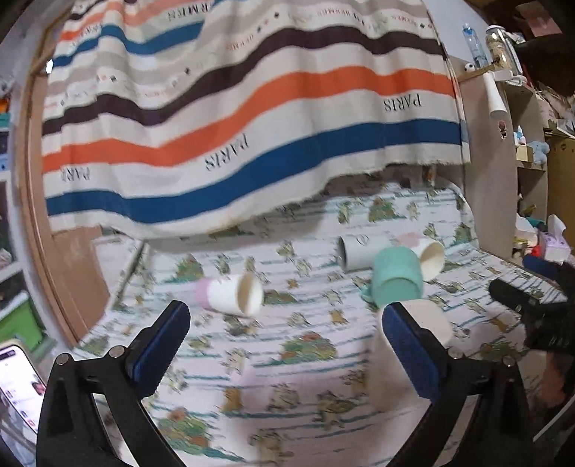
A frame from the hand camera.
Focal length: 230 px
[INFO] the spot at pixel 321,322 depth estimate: 33.7cm
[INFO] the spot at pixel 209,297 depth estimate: 37.1cm
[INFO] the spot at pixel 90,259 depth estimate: 60.7cm
